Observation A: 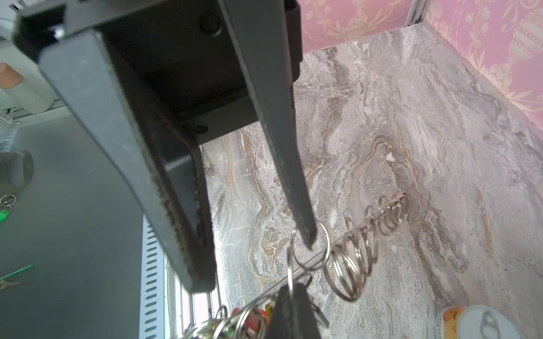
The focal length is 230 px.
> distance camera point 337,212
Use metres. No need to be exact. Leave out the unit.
0.43
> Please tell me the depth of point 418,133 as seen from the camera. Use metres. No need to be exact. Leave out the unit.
0.48
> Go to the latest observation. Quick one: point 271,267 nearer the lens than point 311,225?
no
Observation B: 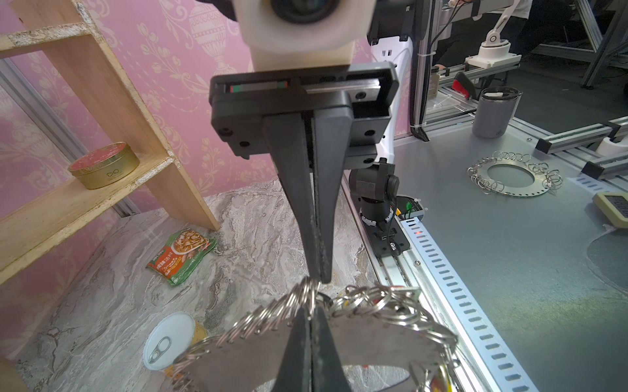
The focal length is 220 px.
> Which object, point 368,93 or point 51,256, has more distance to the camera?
point 51,256
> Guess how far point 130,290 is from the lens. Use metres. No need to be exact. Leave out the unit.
0.49
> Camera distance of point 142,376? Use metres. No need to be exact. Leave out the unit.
0.36
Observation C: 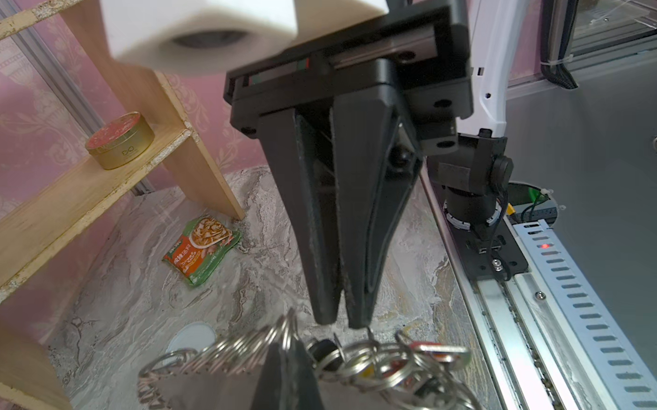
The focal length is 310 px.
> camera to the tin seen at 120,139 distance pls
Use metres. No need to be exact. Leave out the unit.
0.44
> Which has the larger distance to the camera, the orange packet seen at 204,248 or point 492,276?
orange packet seen at 204,248
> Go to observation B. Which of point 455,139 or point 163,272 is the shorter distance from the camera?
point 163,272
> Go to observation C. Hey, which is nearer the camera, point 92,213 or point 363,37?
point 363,37
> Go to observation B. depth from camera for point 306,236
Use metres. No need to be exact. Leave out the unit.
0.11
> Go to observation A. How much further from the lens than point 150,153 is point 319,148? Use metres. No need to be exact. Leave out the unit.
0.43
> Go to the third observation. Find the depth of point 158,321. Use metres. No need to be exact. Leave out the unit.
0.52
